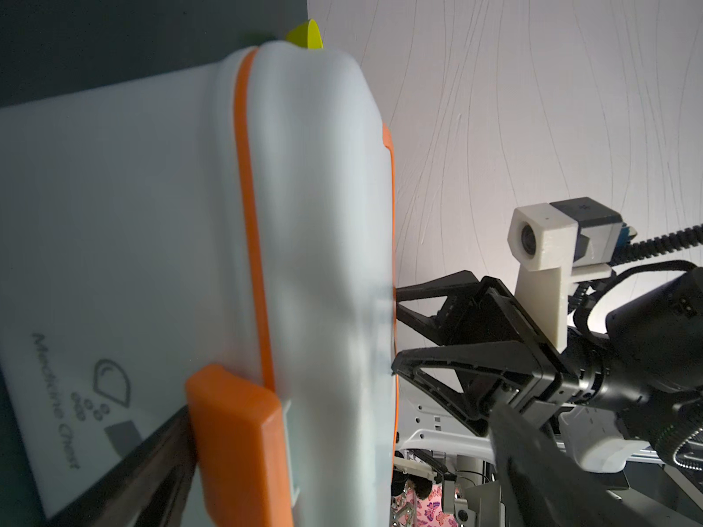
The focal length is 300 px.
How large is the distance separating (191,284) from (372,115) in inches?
3.00

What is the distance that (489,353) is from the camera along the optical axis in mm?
194

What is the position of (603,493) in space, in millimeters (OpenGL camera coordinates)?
(52, -44, -63)

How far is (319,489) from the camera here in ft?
0.334

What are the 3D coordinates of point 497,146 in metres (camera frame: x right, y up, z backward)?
(0.299, 0.227, -0.612)

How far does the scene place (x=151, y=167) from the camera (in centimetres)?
8.1

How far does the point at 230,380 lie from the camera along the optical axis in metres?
0.088

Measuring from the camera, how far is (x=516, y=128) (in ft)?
1.971

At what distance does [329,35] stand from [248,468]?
28.64 inches

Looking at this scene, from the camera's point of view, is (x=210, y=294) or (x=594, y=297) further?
(x=594, y=297)

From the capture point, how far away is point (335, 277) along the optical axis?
0.083 metres

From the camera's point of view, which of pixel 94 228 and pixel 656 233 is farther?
pixel 656 233

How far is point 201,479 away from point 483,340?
20.0 centimetres

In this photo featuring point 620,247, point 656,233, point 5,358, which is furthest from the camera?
point 656,233

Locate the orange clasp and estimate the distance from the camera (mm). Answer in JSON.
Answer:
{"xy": [236, 438], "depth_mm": 81}

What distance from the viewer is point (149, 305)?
0.093 meters

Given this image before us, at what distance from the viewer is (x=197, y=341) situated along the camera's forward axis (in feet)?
0.306

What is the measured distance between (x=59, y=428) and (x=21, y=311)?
0.046 m
